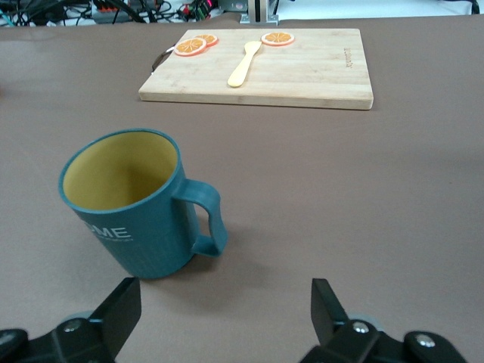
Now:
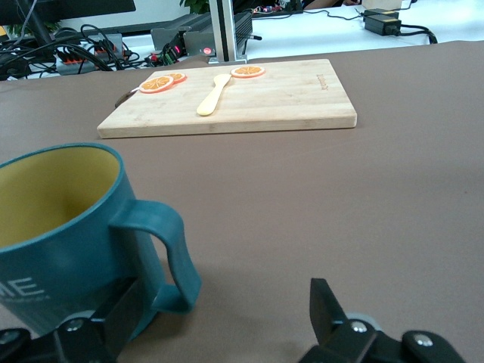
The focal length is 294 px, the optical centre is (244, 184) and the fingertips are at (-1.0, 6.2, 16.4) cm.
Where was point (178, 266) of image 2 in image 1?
[214, 226]
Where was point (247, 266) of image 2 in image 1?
[262, 227]
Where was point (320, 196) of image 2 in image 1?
[328, 174]
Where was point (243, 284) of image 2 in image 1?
[258, 240]
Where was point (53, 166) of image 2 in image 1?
[123, 145]
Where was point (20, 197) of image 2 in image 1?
[101, 167]
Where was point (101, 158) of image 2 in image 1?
[160, 143]
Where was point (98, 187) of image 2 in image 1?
[155, 162]
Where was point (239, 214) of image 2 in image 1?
[258, 183]
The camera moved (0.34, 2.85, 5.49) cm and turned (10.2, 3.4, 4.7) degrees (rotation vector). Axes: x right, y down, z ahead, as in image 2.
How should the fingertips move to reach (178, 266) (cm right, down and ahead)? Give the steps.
Match in image 1: (214, 226)
Lens distortion: small
With the camera's turn undone = (214, 226) rotated by (-10.2, -3.4, -4.7) degrees = (200, 285)
Parallax in x = 200 - 178 = 22 px
Pixels from centre = 200 - 244 = -44 px
Depth = (focal length * move right - pixels from centre * move ahead) / parallax = (294 * 0.34 - (-44) * 5.49) / 22 = (99.96 - (-241.56)) / 22 = 341.52 / 22 = 15.5 cm
Right of the camera = (x - centre x) * depth / focal length = (178 - 244) * 15.5 / 294 = -3.5 cm
Down from the camera = (y - centre y) * depth / focal length = (266 - 184) * 15.5 / 294 = 4.3 cm
From the fingertips = (right, down, depth) - fingertips = (-3.5, 4.3, 15.5) - (-1.0, 6.2, 16.4) = (-2.5, -1.9, -0.9) cm
Is that point where the fingertips would close? no
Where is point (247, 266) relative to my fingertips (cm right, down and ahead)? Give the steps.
Match in image 1: (262, 227)
Lens distortion: small
With the camera's turn undone = (262, 227) rotated by (-10.2, -3.4, -4.7) degrees = (251, 281)
Parallax in y = 281 - 266 = 15 px
Pixels from centre = 281 - 184 = 97 px
Depth = (focal length * move down - pixels from centre * move ahead) / parallax = (294 * 2.85 - 97 * 5.49) / 15 = (837.9 - 532.53) / 15 = 305.37 / 15 = 20.4 cm
Right of the camera = (x - centre x) * depth / focal length = (247 - 244) * 20.4 / 294 = 0.2 cm
Down from the camera = (y - centre y) * depth / focal length = (266 - 184) * 20.4 / 294 = 5.7 cm
From the fingertips = (right, down, depth) - fingertips = (0.2, 5.7, 20.4) - (-1.0, 6.2, 16.4) = (1.2, -0.5, 4.0) cm
Is that point where the fingertips would close? no
